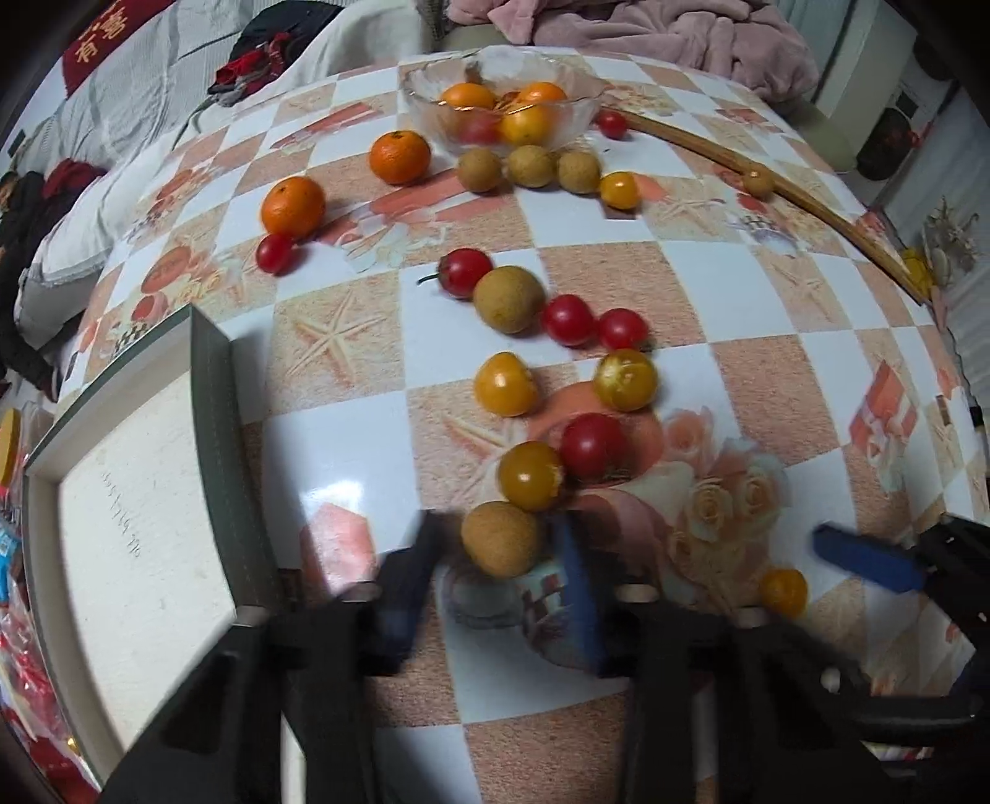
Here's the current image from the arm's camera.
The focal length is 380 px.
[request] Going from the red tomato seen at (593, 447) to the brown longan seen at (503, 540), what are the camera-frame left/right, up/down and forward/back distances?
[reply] 0.028 m left / 0.026 m down / 0.010 m back.
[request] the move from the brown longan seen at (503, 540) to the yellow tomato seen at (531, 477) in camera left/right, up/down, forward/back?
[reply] 0.008 m right / 0.018 m up / 0.005 m forward.
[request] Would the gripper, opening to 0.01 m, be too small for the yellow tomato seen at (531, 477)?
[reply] Yes.
